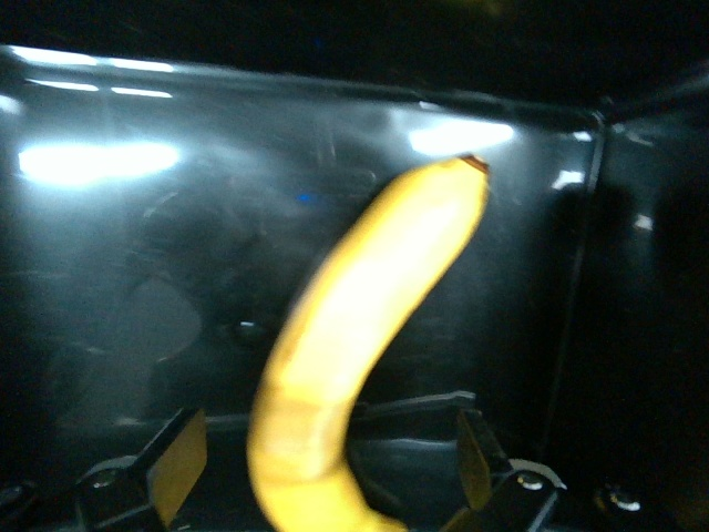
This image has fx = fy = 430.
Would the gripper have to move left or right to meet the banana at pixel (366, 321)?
Pretty sure it's right.

